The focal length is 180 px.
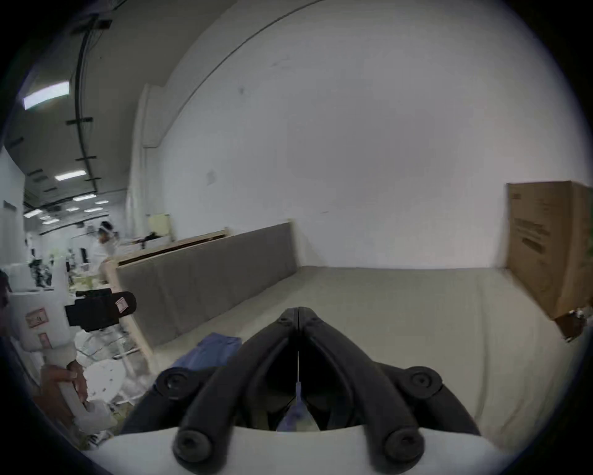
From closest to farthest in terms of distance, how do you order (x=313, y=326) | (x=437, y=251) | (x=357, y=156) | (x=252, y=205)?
(x=313, y=326), (x=437, y=251), (x=357, y=156), (x=252, y=205)

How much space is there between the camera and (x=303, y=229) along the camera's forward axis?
1.392 m

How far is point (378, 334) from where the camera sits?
492 millimetres

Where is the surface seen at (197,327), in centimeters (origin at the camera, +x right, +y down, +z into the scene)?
(-46.4, 41.8, 67.0)

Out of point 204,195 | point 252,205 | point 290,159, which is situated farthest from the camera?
point 204,195

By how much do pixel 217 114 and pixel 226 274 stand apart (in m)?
2.132

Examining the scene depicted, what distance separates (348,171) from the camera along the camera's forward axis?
1.070 meters

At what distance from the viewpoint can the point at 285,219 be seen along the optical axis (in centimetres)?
147.7

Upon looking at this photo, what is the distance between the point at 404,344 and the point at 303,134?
1394 mm

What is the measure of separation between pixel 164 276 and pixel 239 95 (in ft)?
6.501

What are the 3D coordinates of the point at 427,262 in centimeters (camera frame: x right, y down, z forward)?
(80.1, 15.2, 87.5)

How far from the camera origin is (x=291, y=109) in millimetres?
1190

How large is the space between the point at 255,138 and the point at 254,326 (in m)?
1.569

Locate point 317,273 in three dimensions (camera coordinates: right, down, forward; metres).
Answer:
(0.142, 0.244, 1.188)

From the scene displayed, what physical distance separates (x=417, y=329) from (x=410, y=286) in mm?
337

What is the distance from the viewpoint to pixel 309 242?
1.384 metres

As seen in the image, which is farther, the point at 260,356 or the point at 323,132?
the point at 323,132

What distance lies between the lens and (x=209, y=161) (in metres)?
2.014

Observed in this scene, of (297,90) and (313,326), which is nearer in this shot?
(313,326)

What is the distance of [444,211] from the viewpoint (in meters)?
0.762

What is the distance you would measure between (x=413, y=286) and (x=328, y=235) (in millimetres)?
693

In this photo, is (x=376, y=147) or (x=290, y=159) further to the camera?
(x=290, y=159)

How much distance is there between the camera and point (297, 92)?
1116mm
